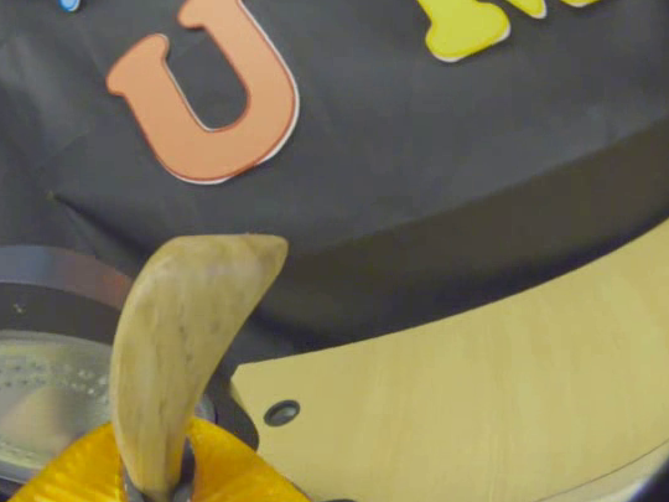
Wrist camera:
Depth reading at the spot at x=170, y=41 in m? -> I'd estimate 0.540 meters.
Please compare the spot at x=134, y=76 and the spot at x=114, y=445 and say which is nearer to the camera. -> Pretty sure it's the spot at x=114, y=445.
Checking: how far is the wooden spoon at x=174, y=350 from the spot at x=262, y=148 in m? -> That's roughly 0.558 meters.
